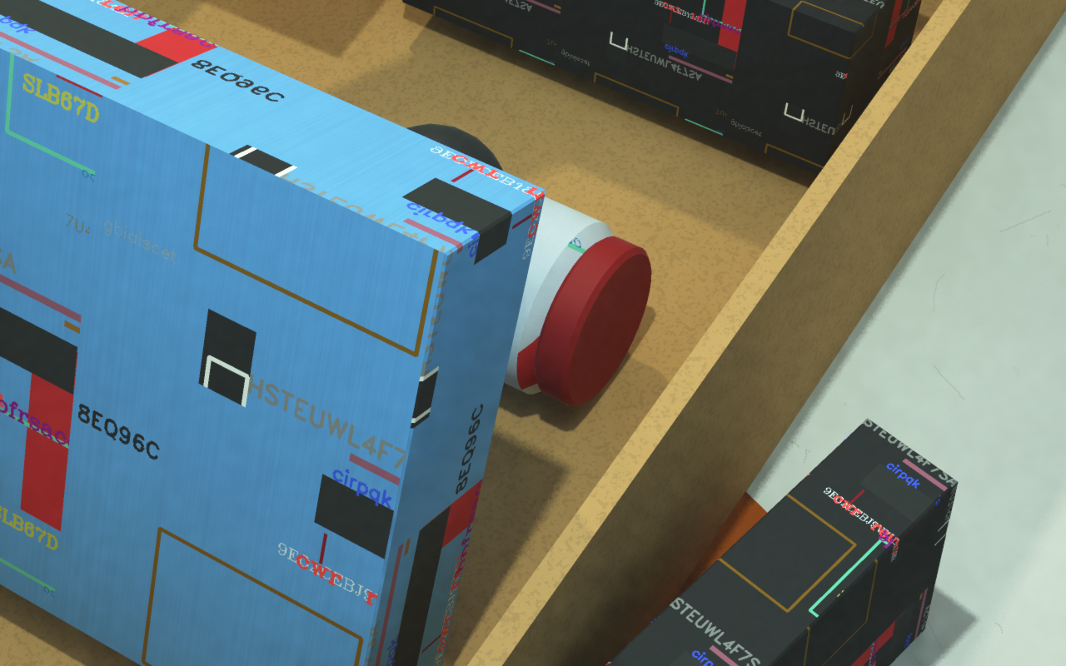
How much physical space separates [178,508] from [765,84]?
318 millimetres

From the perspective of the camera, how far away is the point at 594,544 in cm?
66.6

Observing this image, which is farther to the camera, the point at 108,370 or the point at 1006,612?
the point at 1006,612

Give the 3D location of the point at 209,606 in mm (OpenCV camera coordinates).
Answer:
(-109, 92, 714)

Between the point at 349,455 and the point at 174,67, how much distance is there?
139 millimetres

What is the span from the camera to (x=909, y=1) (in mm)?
888

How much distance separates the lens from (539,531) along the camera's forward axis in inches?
31.55

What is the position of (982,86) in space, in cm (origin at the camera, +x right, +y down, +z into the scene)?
(18.8, -10.3, 88.4)

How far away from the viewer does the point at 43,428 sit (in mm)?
723

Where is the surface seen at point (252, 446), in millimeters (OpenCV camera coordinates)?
(-90, 36, 676)

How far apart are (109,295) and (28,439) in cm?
7.6

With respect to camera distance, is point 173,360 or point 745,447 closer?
point 173,360

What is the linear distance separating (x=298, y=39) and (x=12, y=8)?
0.285 meters

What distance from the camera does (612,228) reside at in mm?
894

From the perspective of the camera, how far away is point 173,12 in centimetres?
98.5

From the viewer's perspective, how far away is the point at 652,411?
0.690 meters

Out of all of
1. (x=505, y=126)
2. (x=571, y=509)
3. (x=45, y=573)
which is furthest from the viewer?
(x=505, y=126)

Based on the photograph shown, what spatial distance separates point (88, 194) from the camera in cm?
67.1

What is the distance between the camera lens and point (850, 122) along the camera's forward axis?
88.6cm

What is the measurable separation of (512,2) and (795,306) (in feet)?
0.768

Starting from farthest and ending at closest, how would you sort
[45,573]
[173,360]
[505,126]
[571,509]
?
1. [505,126]
2. [571,509]
3. [45,573]
4. [173,360]

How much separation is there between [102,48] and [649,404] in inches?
10.62

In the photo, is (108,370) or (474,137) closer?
(108,370)
